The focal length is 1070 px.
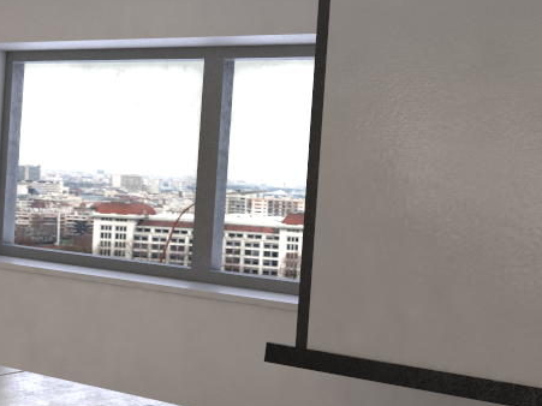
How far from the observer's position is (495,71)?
449 cm

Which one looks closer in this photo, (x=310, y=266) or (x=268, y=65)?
(x=310, y=266)

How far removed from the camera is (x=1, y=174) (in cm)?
727

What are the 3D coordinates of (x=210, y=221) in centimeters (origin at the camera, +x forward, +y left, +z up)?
(639, 36, -11)

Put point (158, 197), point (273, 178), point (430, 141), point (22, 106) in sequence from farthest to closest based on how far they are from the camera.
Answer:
point (22, 106)
point (158, 197)
point (273, 178)
point (430, 141)

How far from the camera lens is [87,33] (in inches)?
253

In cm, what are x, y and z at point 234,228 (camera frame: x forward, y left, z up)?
(636, 22, -15)

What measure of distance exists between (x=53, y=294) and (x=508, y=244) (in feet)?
10.3

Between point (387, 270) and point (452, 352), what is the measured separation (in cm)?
44

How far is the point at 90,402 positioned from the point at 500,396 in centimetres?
179

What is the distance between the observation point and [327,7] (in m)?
4.88

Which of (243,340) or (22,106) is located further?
(22,106)

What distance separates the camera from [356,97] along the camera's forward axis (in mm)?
4803

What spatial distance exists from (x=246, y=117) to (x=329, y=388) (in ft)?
5.63

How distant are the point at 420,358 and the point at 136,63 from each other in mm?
3022

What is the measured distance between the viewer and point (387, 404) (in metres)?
5.39

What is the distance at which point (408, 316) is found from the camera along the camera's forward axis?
4662 mm

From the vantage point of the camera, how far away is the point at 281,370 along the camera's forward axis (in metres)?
5.70

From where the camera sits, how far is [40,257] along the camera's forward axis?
7.08 m

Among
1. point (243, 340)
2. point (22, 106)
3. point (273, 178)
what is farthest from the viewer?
point (22, 106)

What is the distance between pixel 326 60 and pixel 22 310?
9.41 ft

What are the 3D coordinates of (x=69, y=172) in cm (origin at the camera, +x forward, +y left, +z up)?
(703, 135, 20)

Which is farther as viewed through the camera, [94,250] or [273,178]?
[94,250]
